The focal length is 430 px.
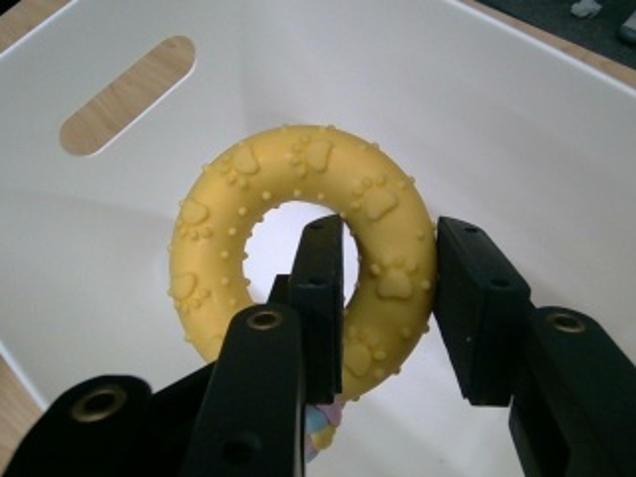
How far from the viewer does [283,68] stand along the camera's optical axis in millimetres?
261

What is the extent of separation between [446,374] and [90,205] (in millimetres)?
217

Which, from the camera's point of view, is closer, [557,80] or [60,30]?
[557,80]

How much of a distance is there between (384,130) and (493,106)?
82mm

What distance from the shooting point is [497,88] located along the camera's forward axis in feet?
0.548

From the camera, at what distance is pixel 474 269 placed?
7.7cm

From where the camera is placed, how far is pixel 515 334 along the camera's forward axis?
0.238 feet

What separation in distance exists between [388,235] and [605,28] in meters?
1.334

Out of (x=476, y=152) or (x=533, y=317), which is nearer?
(x=533, y=317)

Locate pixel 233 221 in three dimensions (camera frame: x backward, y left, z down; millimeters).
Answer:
(-102, 19, -4)

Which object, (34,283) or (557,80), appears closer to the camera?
(557,80)

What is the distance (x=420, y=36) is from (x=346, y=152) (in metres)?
0.110

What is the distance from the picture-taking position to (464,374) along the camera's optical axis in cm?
7.9

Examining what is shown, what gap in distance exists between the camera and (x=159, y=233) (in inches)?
11.34

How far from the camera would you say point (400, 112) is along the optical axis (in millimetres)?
226

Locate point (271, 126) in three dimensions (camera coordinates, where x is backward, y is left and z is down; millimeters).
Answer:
(-309, 32, -79)

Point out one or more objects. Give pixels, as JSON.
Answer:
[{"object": "yellow rubber ring", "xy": [301, 247]}]

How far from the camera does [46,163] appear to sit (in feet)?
0.699
